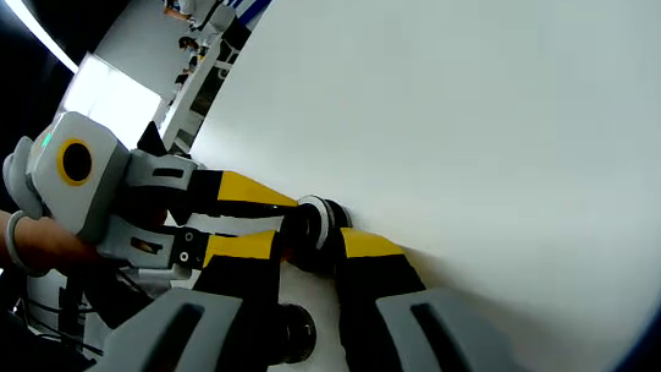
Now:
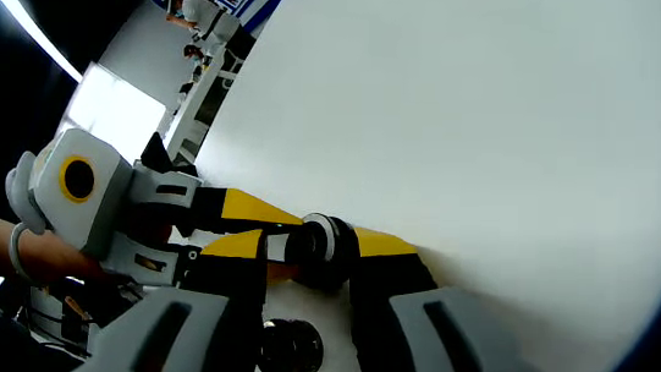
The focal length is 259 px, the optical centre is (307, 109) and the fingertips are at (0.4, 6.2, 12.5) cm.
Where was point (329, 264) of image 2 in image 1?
[321, 250]
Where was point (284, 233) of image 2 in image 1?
[279, 215]
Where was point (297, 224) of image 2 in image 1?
[292, 206]
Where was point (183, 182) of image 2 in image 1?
[180, 166]
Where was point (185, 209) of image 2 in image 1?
[181, 192]
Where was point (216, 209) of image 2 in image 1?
[213, 192]
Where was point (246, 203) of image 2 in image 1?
[242, 185]
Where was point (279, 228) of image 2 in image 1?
[274, 209]
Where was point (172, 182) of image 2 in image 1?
[169, 166]
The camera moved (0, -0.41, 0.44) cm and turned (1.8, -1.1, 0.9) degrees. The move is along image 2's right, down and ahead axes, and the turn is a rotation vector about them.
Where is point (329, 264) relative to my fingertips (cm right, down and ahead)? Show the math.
Same point in image 1: (321, 250)
Lens distortion: too large to triangulate
Estimated depth ~ 10.4 cm
Right of the camera ~ 1.0 cm
Down from the camera ~ 7.1 cm
From the fingertips = (right, down, depth) - fingertips = (1.0, 7.1, 10.4) - (0.4, 6.2, 12.5) = (0.6, 0.9, -2.1) cm
Between the fingers? yes
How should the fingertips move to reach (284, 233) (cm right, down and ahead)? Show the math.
Same point in image 1: (279, 215)
Lens distortion: small
Corrected for the turn = (279, 215) rotated by (-1.8, 1.1, -0.9) degrees = (285, 225)
Shift in y = 225 - 233 = -8 px, too small to triangulate
Estimated depth ~ 13.2 cm
Right of the camera ~ -1.3 cm
Down from the camera ~ 6.8 cm
From the fingertips = (right, down, depth) - fingertips = (-1.3, 6.8, 13.2) - (0.4, 6.2, 12.5) = (-1.7, 0.6, 0.7) cm
Between the fingers? maybe
